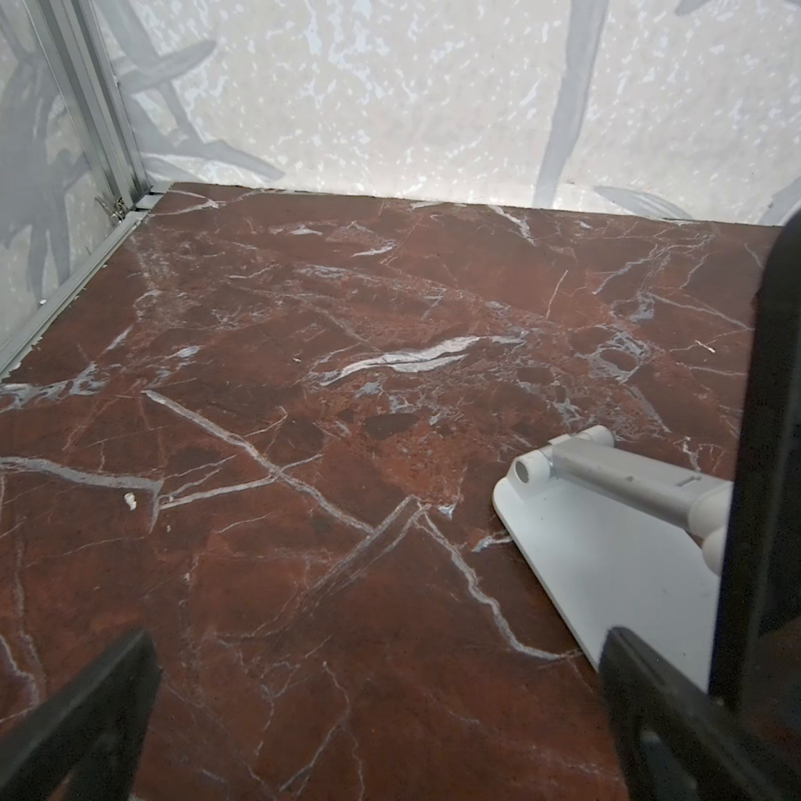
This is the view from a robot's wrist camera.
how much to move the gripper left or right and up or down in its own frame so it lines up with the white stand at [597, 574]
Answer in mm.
Right: 85 millimetres / down: 45 millimetres

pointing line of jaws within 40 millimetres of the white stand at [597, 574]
Nope

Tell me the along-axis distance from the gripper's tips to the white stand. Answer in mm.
63 millimetres

